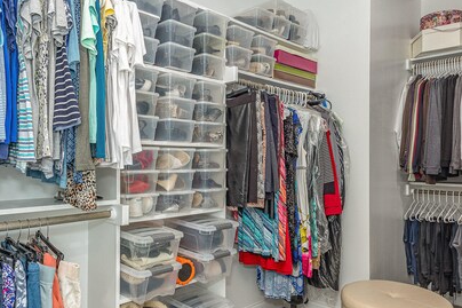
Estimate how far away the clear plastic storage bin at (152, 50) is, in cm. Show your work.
Endpoints: (152, 37), (146, 63)
Physical span ≈ 12.7 cm
Span in pixels = √((152 - 146)² + (63 - 37)²) = 27 px
Focal length ≈ 390 px
Depth = focal length × physical span / span in pixels = 390 × 12.7 / 27 = 183.4 cm
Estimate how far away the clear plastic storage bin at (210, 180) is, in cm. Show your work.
Endpoints: (192, 179), (225, 179)
Physical span ≈ 18.0 cm
Span in pixels = 225 - 192 = 33 px
Depth = focal length × physical span / span in pixels = 390 × 18.0 / 33 = 212.7 cm
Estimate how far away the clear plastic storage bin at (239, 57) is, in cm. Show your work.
Endpoints: (225, 57), (251, 57)
Physical span ≈ 15.7 cm
Span in pixels = 251 - 225 = 26 px
Depth = focal length × physical span / span in pixels = 390 × 15.7 / 26 = 235.5 cm
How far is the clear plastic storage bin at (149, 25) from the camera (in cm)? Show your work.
Endpoints: (149, 13), (149, 37)
Physical span ≈ 11.2 cm
Span in pixels = 37 - 13 = 24 px
Depth = focal length × physical span / span in pixels = 390 × 11.2 / 24 = 182.0 cm
